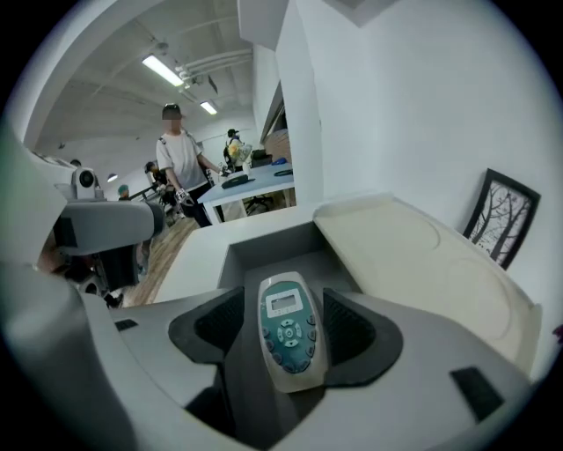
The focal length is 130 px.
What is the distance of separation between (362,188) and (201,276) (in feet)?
1.616

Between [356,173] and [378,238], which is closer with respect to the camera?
[378,238]

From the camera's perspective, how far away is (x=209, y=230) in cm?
33.9

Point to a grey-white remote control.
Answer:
(287, 338)

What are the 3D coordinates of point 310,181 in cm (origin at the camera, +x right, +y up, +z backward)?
(10.5, 15.7, -47.8)

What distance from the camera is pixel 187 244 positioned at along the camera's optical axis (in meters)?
0.293

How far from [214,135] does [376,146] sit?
5.716 metres

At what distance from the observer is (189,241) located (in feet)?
0.994

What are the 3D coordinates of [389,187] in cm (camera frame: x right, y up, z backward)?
(32.5, 11.2, -33.5)

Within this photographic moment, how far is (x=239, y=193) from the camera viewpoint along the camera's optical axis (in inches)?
30.77

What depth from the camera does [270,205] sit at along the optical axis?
8.600 feet

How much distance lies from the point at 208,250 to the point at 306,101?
489 mm

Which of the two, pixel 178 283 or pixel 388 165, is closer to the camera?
pixel 178 283

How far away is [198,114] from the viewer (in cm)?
344.7

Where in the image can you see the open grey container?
[263,251]

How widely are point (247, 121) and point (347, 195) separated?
5.416m

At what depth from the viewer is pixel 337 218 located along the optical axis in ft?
0.510

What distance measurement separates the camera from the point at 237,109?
12.183ft
